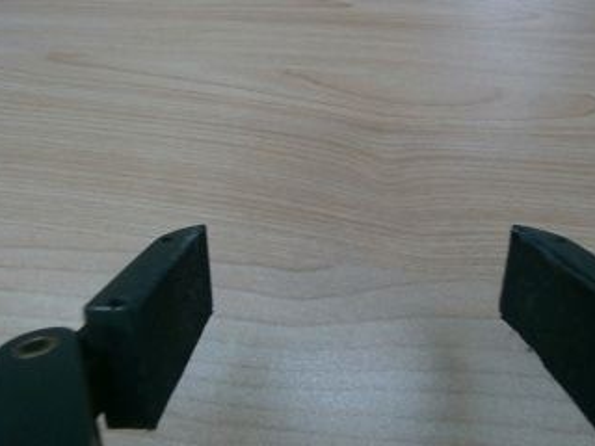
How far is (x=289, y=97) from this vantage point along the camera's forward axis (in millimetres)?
175

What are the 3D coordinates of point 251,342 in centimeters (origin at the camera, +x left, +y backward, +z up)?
(1.3, -12.2, -3.6)

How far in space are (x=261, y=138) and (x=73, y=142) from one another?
0.077m

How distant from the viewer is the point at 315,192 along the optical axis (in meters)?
0.149

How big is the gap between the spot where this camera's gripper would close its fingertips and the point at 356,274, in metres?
0.021

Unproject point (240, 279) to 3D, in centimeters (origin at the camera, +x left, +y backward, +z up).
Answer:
(1.8, -13.3, -1.8)

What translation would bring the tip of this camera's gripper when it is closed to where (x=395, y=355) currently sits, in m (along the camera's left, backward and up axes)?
(-0.013, -0.005, -0.031)

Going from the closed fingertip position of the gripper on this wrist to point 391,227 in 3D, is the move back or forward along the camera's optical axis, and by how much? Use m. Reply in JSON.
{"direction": "forward", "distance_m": 0.028}

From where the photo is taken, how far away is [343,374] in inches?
4.54

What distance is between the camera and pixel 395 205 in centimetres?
14.4

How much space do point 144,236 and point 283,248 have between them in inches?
1.93

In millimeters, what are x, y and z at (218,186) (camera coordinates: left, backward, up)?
(29, -153, 14)

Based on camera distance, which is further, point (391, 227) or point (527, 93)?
point (527, 93)

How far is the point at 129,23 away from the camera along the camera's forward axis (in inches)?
8.24

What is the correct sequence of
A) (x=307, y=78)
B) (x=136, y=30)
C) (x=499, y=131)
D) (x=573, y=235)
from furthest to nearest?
(x=136, y=30)
(x=307, y=78)
(x=499, y=131)
(x=573, y=235)

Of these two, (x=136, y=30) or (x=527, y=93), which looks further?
(x=136, y=30)

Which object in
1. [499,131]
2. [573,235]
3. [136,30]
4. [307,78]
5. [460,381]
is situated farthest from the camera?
[136,30]

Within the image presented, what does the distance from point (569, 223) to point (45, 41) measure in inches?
9.70

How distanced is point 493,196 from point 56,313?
15.3 cm

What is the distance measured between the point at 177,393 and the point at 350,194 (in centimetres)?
8.5

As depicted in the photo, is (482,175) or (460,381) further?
(482,175)

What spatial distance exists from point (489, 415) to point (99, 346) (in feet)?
0.326

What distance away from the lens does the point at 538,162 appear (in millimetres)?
150

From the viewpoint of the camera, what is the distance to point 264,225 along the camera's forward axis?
0.143 metres

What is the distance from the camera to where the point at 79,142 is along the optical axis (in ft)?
0.554

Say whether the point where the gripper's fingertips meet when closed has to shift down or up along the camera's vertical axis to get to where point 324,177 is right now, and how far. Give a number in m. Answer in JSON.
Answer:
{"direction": "up", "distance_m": 0.026}

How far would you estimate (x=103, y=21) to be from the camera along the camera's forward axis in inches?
8.33
